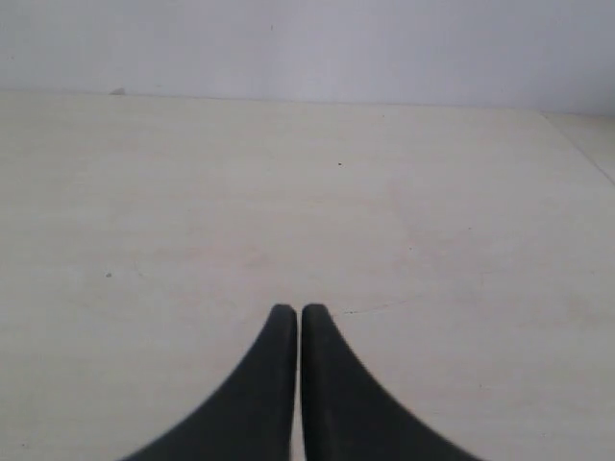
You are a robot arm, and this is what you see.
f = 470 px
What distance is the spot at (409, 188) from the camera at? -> approx. 0.507 metres
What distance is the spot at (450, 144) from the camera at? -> approx. 0.599 metres
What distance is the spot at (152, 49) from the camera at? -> approx. 0.631 metres
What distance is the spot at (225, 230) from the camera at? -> approx. 0.430 metres
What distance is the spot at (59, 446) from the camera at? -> approx. 0.264 metres
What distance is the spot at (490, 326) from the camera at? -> approx. 0.353 metres
